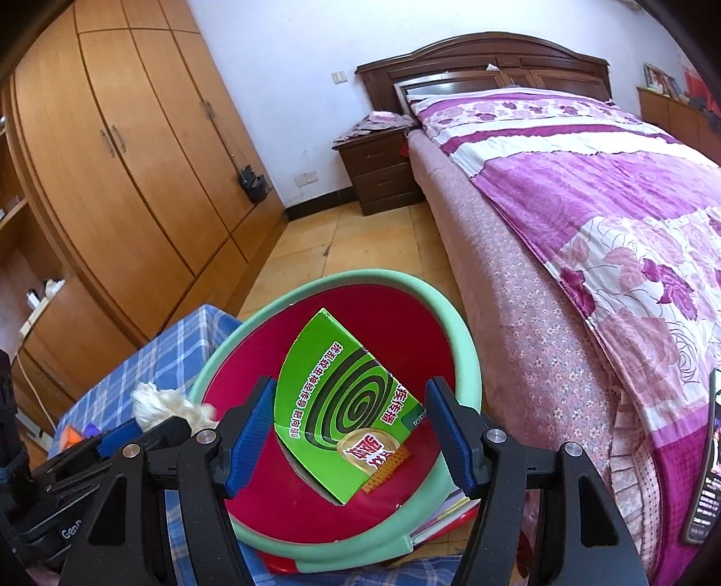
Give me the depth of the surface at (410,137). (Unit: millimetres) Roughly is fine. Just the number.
1348
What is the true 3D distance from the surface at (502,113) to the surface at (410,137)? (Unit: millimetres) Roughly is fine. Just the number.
558
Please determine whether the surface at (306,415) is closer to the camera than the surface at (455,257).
yes
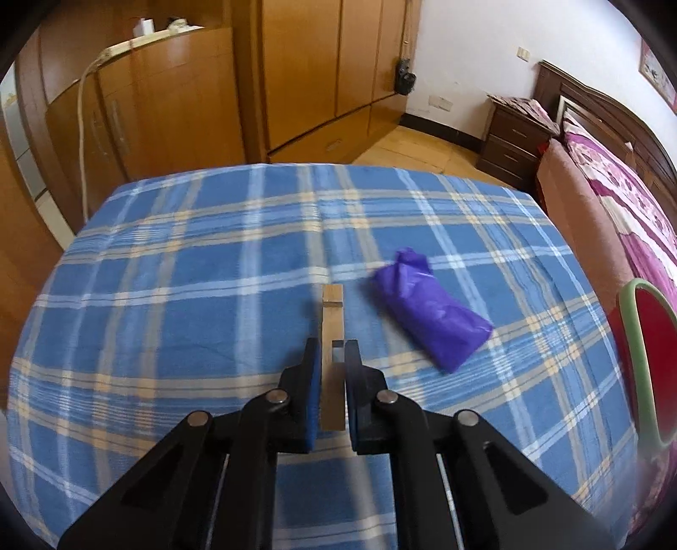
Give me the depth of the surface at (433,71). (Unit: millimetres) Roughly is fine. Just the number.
1360
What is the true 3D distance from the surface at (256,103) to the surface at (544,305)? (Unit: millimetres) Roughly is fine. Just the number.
734
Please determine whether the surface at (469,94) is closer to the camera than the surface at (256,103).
no
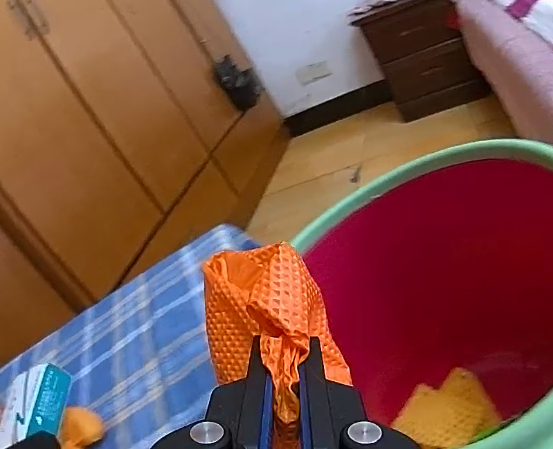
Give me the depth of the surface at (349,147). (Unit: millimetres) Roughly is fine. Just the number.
1934
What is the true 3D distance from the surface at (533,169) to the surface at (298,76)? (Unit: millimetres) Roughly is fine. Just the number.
2072
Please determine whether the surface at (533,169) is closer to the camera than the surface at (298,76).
yes
